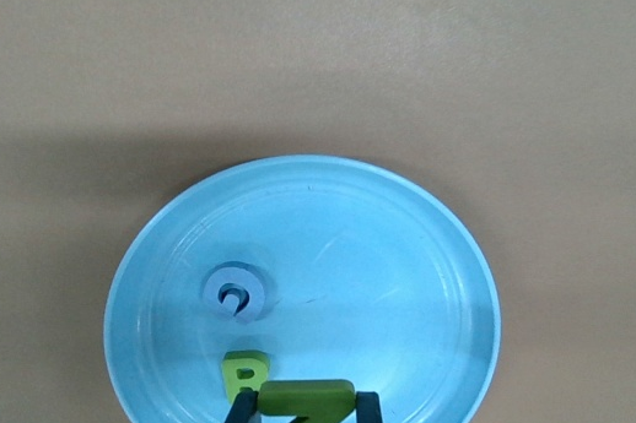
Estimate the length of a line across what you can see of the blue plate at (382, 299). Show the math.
Physical span ~ 18.8 cm
Edge pixels: (107, 307), (497, 304)
Apparent span = sqrt((497 - 107)**2 + (307 - 304)**2) = 390 px
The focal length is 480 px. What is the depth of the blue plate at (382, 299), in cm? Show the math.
Depth = focal length * physical span / apparent span = 480 * 18.8 / 390 = 23.1 cm
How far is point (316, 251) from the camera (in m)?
0.243
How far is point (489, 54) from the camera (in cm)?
22.4
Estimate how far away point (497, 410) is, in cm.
28.7
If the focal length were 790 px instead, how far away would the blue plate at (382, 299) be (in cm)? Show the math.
Depth = focal length * physical span / apparent span = 790 * 18.8 / 390 = 38.1 cm
